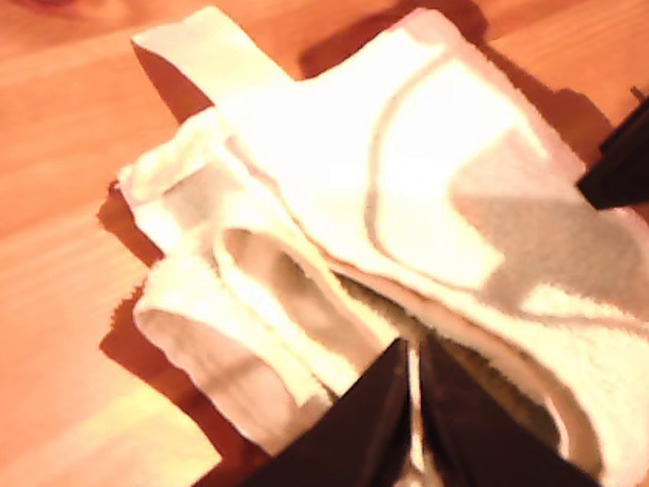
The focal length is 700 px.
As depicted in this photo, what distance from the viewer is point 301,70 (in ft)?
0.741

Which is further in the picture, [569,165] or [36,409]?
[569,165]

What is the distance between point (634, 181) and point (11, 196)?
0.157 meters

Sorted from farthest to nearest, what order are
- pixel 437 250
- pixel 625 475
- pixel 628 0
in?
pixel 628 0, pixel 437 250, pixel 625 475

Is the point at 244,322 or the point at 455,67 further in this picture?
the point at 455,67

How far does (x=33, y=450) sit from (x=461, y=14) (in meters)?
0.209

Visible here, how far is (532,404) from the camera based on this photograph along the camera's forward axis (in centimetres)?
15.6

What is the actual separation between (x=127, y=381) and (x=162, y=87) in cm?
8.5

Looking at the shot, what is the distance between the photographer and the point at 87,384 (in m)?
0.164

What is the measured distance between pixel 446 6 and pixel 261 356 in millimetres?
178

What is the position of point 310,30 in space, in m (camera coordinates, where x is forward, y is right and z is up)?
(0.235, -0.005, 0.073)

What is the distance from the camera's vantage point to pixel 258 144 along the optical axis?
0.565 feet

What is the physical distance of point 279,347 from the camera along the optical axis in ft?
0.493

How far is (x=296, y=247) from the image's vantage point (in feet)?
0.507

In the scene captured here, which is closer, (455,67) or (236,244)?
(236,244)

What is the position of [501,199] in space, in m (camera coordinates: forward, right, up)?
(0.190, 0.049, 0.012)

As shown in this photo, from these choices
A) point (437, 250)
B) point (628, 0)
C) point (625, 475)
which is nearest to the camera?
point (625, 475)

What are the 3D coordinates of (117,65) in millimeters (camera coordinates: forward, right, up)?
(203, -58, 51)

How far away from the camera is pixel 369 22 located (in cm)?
24.7

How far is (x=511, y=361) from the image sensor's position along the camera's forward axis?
0.503 feet

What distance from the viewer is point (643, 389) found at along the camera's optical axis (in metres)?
0.159

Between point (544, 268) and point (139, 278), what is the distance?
104 millimetres

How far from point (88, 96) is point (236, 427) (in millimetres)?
98
